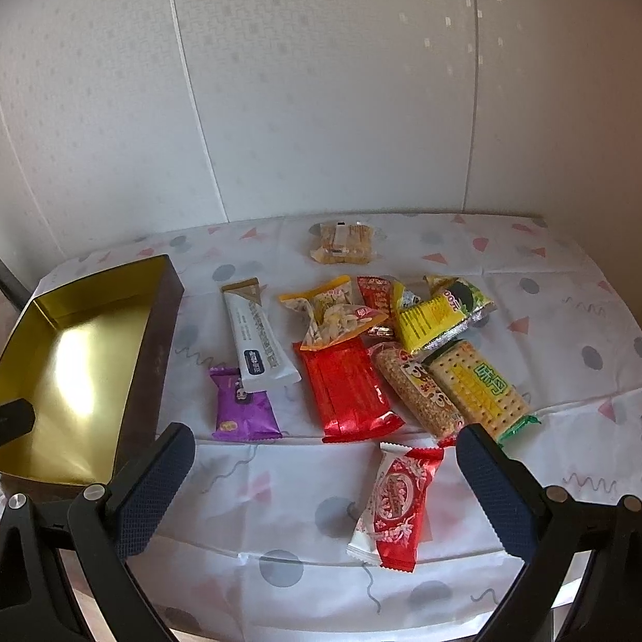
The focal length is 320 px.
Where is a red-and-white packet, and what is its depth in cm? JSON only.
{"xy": [387, 530], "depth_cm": 17.4}
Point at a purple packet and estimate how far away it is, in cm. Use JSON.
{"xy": [243, 416], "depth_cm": 22.9}
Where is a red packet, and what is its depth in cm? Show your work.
Position in the image: (353, 402)
Edge pixels: (315, 397), (377, 378)
Size in pixels = sqrt((377 - 315)^2 + (397 - 378)^2) = 65 px
True size ≈ 5.2 cm
Distance from the camera = focal length * true size / size in pixels = 320 * 5.2 / 65 = 25.6 cm
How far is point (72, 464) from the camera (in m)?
0.221
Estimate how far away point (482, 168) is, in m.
0.407
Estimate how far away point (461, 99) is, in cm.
33.1
